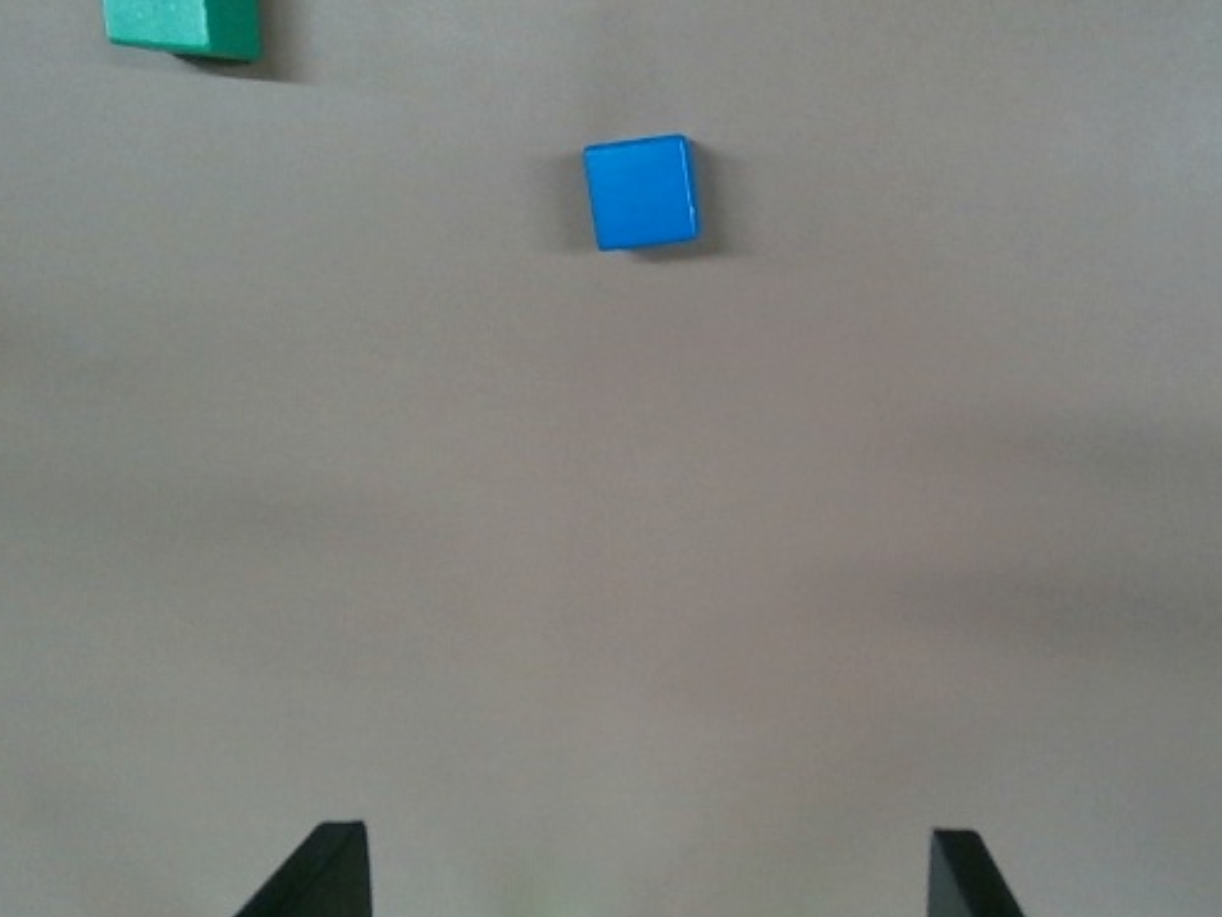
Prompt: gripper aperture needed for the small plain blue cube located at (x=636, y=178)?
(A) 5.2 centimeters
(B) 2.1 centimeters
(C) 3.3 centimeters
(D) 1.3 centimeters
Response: A

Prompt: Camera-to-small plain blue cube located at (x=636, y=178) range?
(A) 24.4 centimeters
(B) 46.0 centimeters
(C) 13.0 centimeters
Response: B

